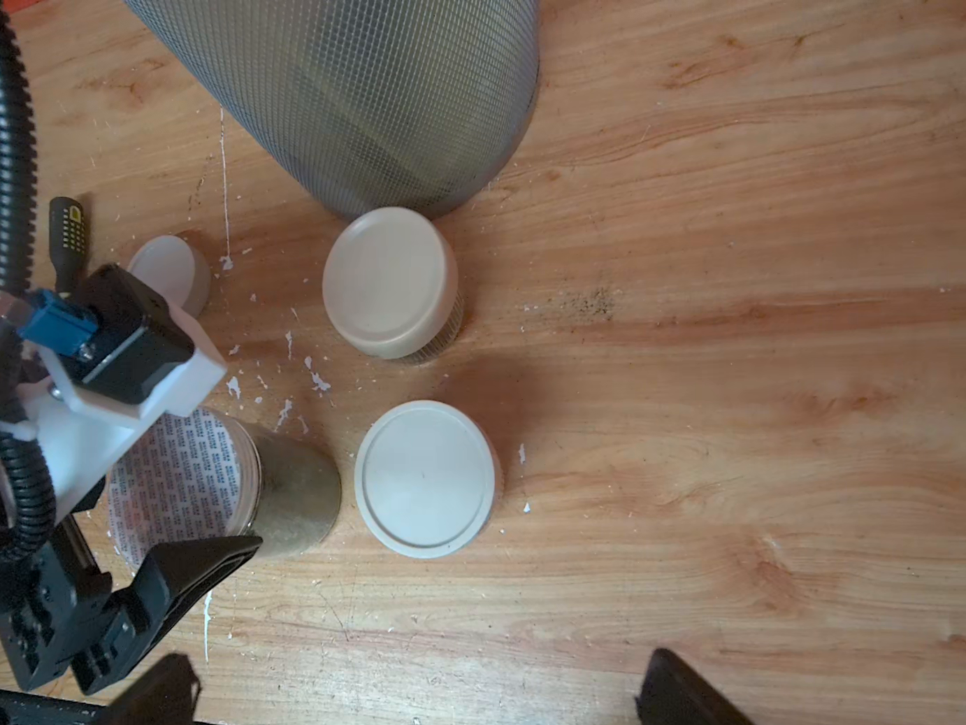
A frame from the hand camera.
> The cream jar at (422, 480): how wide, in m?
0.080
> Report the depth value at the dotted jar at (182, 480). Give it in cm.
23.7
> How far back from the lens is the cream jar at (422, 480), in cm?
25.5
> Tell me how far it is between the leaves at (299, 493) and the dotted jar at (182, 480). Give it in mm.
66
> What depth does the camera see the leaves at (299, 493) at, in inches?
11.0
